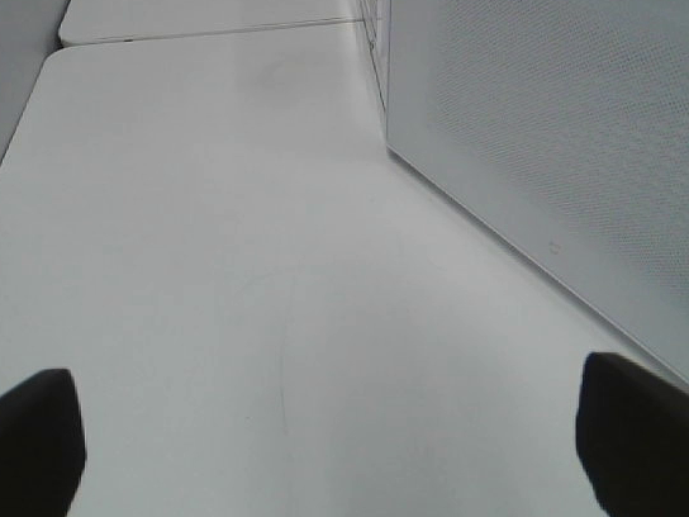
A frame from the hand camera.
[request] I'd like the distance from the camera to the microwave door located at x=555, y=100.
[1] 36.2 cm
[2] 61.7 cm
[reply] 1
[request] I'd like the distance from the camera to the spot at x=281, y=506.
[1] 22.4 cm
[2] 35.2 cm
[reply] 2
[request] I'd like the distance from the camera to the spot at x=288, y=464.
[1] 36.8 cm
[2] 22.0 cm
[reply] 1
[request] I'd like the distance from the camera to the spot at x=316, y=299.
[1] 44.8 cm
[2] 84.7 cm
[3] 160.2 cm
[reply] 1
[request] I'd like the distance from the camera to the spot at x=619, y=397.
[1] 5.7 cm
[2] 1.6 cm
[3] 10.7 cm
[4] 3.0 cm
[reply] 3
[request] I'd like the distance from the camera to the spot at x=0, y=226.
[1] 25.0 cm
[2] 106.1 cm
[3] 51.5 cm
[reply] 3
